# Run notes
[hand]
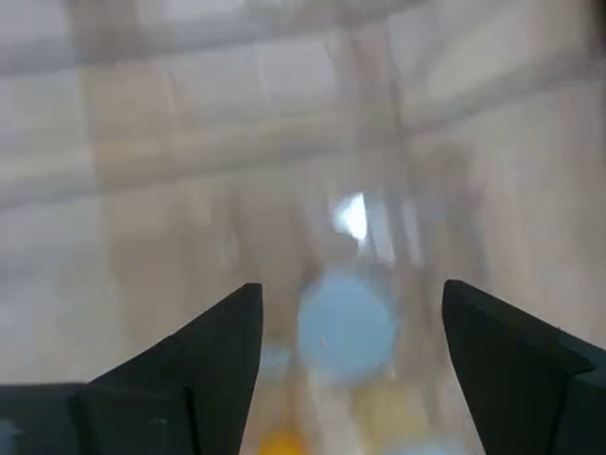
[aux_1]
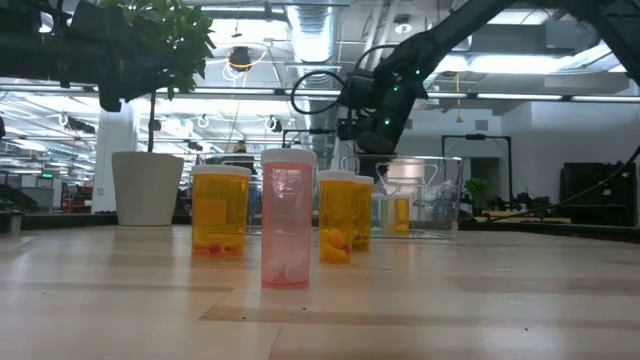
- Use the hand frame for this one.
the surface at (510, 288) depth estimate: 178 mm
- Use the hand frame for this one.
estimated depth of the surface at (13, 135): 174 mm
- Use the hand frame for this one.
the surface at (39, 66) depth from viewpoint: 175 mm
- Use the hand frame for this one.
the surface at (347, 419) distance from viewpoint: 172 mm
